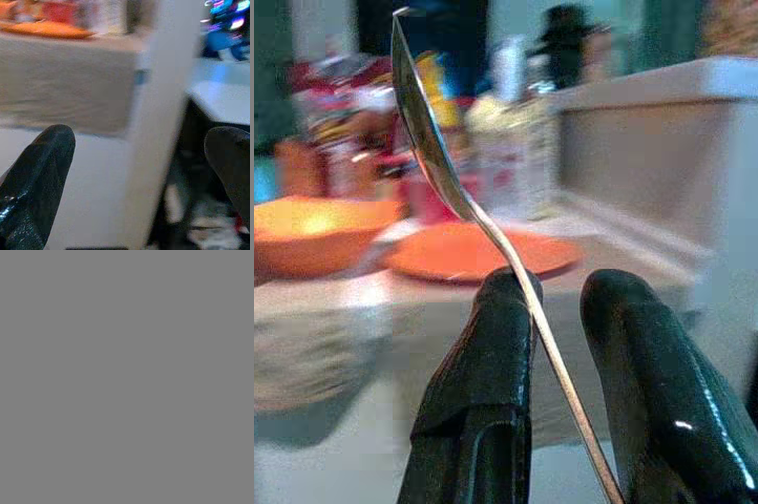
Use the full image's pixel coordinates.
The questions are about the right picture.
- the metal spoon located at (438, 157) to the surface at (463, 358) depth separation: 39 millimeters
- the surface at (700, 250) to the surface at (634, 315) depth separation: 408 millimeters
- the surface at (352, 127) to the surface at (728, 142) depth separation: 329 millimeters
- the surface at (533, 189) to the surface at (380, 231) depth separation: 277 millimeters
